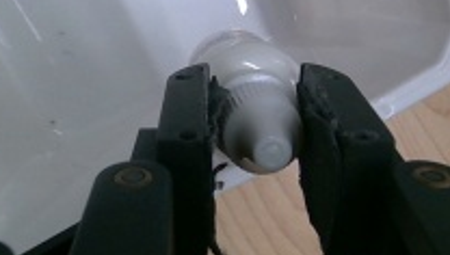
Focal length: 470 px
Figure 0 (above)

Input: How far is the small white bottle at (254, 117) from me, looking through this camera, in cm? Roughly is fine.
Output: 10
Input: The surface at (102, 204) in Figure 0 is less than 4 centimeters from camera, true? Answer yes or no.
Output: No
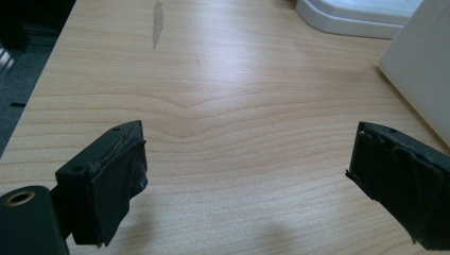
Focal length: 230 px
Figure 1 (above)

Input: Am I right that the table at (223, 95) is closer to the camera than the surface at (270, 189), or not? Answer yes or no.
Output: No
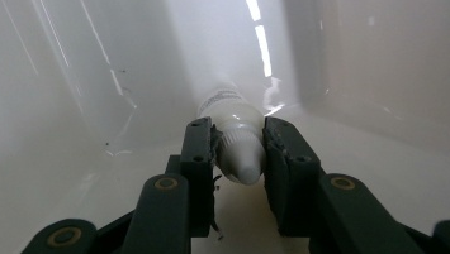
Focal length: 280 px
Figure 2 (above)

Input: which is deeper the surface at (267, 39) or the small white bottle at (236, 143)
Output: surface at (267, 39)
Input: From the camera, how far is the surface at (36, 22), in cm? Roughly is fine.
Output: 15
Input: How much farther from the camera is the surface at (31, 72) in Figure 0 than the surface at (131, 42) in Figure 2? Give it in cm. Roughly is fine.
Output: 8
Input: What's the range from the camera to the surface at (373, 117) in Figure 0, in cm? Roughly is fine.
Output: 9
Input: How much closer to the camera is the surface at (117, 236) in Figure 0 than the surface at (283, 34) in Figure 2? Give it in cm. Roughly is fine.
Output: 11
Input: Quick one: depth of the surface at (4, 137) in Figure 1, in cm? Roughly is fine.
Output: 71
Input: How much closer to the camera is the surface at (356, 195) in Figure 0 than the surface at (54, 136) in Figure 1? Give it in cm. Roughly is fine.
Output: 4
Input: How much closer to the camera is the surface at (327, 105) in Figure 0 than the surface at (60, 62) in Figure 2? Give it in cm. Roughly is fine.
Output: 7
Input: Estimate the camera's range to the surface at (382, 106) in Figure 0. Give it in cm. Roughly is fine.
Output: 14
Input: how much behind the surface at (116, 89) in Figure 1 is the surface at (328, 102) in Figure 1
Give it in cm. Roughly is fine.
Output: 4
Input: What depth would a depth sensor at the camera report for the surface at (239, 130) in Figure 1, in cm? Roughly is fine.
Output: 15
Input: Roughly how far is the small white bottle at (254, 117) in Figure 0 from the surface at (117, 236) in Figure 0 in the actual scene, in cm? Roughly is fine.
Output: 4
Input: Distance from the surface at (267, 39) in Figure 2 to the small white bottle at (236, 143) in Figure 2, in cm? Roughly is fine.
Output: 9
